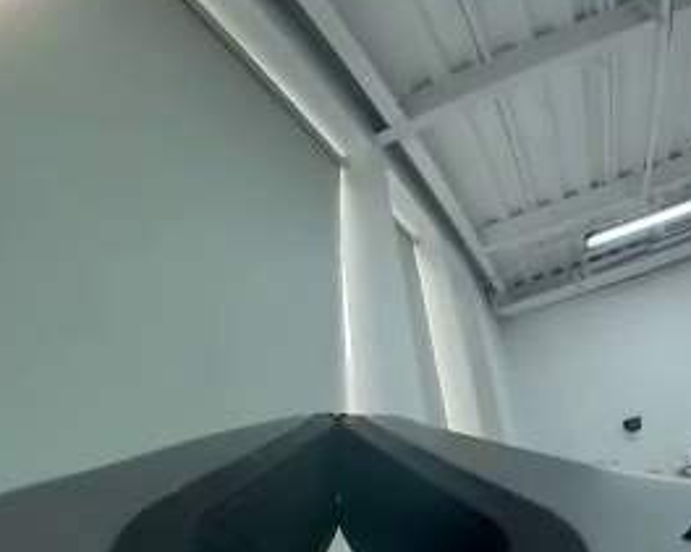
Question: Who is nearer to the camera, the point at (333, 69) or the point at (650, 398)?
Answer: The point at (333, 69)

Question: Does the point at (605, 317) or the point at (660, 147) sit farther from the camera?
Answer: The point at (605, 317)

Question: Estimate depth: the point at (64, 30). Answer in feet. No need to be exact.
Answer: About 2 ft

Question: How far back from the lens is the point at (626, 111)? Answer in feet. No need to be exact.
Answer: About 7 ft

